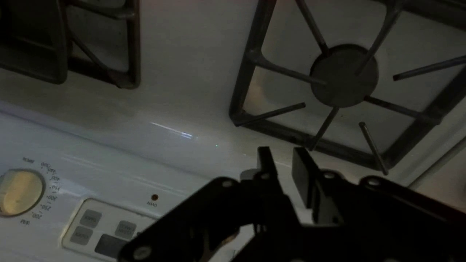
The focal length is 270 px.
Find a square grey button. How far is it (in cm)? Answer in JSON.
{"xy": [81, 235], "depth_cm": 28.3}
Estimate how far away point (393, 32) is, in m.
0.301
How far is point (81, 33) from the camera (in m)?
0.380
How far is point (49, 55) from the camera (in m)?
0.352
